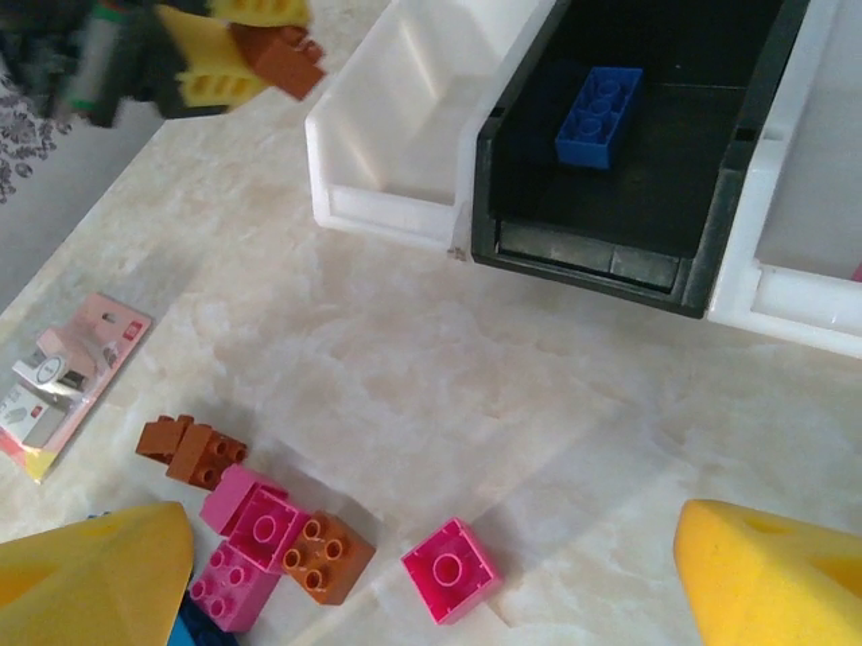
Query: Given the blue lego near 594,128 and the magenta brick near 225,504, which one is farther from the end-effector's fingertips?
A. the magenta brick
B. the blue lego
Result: B. the blue lego
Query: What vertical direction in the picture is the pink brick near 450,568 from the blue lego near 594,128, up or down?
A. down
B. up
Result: A. down
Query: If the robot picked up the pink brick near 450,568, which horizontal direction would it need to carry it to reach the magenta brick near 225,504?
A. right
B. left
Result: B. left
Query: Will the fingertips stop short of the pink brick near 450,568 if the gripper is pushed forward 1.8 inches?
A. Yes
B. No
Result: A. Yes
